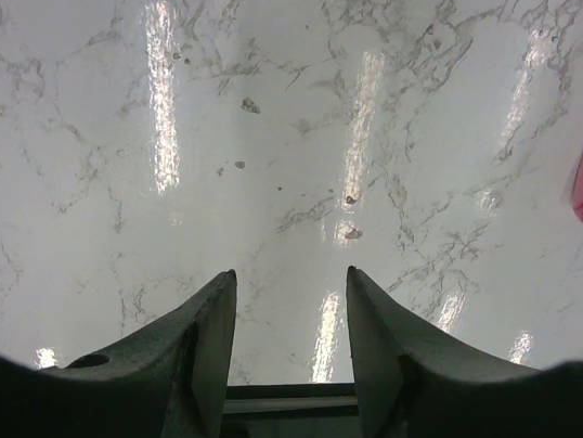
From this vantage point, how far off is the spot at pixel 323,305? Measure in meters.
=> I'd say 0.300 m.
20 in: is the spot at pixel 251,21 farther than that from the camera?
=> No.
